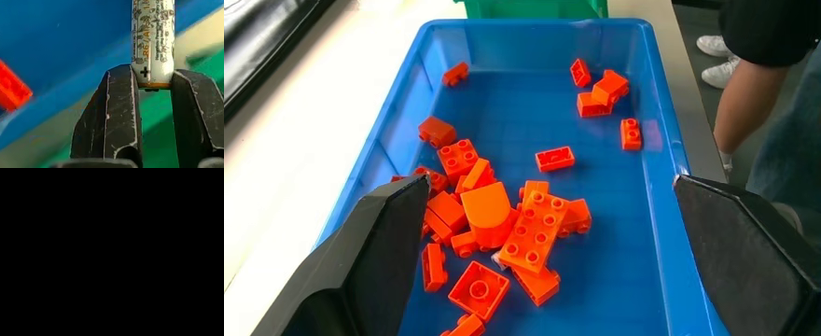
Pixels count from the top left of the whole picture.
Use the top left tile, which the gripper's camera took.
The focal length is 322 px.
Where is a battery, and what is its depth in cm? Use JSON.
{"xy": [154, 15], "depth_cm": 10.8}
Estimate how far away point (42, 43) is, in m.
0.20
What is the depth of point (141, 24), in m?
0.11
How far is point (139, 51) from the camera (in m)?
0.11
